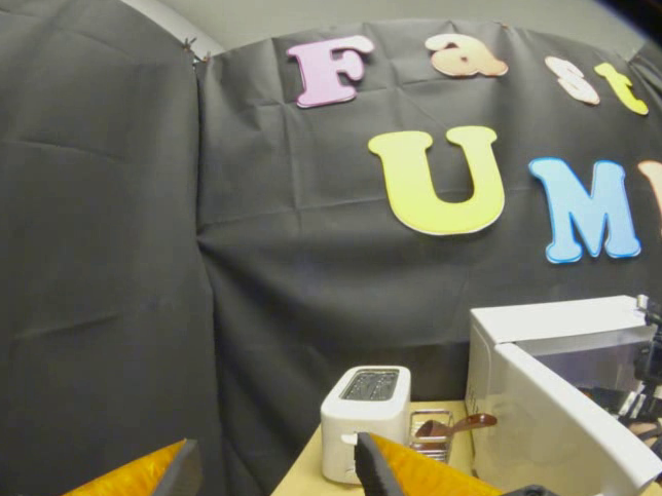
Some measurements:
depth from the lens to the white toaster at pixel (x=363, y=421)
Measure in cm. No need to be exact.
about 43 centimeters

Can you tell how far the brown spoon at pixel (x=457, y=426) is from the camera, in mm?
about 419 millimeters

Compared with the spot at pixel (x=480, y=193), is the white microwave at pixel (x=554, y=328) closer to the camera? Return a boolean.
true

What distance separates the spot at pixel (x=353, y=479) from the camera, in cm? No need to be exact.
about 43 centimeters

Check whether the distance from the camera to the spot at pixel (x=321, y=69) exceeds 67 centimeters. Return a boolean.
true

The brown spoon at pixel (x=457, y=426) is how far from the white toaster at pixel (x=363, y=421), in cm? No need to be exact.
about 16 centimeters

